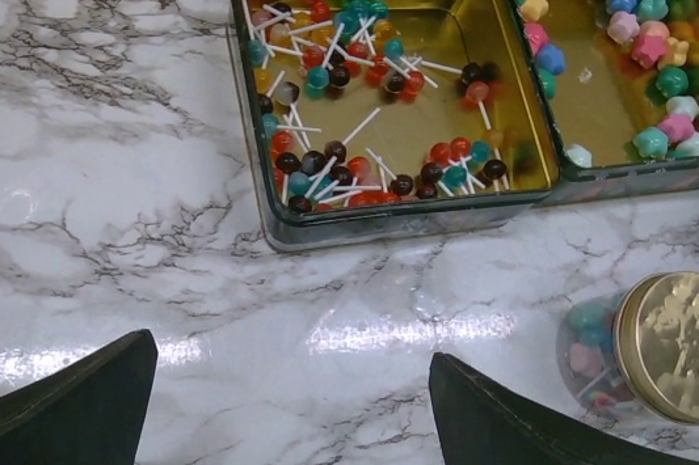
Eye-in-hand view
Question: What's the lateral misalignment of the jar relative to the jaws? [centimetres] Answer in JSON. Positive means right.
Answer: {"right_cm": 18.0}

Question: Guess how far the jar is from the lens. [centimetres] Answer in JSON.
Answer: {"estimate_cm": 26.5}

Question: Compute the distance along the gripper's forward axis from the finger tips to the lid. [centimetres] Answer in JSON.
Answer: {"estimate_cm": 8.4}

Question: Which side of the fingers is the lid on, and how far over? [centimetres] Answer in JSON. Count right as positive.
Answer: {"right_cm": 19.9}

